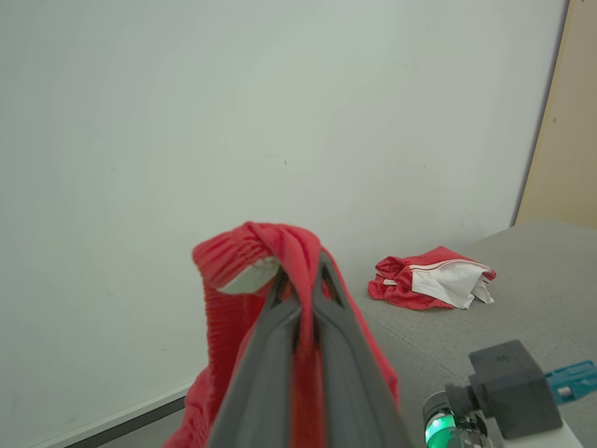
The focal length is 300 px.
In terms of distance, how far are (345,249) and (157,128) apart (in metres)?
0.605

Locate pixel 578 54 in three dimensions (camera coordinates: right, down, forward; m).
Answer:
(1.080, -0.658, 1.133)

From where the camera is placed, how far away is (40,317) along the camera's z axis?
524 mm

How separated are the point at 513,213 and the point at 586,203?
393 millimetres

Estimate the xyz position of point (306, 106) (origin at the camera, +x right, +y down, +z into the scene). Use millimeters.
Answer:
(20, -276, 721)

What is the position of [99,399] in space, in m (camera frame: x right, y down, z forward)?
(-0.431, 0.381, 0.621)

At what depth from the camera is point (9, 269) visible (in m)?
0.482

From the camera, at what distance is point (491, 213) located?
141.5 centimetres

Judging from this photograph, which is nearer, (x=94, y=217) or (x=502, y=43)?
(x=94, y=217)

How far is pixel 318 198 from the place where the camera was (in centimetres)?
81.5

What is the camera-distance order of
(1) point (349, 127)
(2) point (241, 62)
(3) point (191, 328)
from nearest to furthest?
1. (2) point (241, 62)
2. (3) point (191, 328)
3. (1) point (349, 127)

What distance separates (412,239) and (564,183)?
0.729 m

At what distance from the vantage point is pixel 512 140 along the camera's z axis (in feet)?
4.356

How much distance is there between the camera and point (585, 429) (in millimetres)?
353

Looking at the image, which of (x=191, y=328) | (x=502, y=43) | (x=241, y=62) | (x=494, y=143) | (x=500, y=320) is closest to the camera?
(x=500, y=320)

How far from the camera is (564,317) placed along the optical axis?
0.522 metres

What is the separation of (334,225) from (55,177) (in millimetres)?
640

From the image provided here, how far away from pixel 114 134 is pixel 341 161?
528mm

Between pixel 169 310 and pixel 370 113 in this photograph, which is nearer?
pixel 169 310

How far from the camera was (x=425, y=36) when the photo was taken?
2.832ft

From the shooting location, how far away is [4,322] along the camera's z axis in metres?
0.493

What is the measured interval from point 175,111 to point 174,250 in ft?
0.907

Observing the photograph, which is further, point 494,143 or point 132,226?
point 494,143
